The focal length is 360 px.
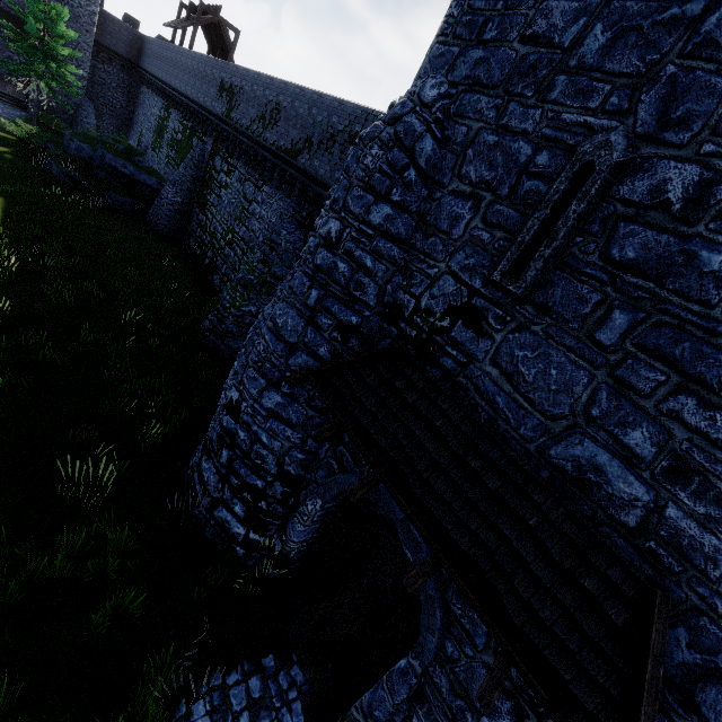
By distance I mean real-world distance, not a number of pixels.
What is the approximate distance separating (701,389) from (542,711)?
4151 millimetres

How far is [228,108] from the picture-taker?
61.7 ft

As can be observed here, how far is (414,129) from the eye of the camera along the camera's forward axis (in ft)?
19.8

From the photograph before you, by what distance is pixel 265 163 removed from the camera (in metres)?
16.4

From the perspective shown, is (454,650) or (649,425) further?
(454,650)

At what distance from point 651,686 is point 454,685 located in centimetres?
286

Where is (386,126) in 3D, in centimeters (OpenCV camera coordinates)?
(44, -410, 632)

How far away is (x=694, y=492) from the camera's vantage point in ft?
11.6

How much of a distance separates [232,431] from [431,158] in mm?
6616

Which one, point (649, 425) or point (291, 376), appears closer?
point (649, 425)

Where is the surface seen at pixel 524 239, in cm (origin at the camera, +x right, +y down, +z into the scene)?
(216, -161, 478)

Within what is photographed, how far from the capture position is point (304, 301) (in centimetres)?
709

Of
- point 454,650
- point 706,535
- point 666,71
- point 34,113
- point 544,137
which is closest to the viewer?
point 706,535

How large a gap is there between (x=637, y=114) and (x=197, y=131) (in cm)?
2640

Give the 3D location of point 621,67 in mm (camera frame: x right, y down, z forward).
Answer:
(3056, -3453, 4242)

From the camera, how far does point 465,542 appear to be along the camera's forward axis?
14.1ft

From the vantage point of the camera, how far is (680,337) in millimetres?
3691

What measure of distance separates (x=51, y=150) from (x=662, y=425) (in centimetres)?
3264

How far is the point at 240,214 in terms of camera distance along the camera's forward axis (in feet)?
59.0

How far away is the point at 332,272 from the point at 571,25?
4.70 meters

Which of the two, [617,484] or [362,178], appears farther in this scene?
[362,178]

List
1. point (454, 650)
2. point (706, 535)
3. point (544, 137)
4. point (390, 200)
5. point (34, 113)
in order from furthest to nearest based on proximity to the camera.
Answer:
point (34, 113), point (390, 200), point (454, 650), point (544, 137), point (706, 535)

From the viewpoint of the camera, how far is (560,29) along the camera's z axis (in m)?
4.77
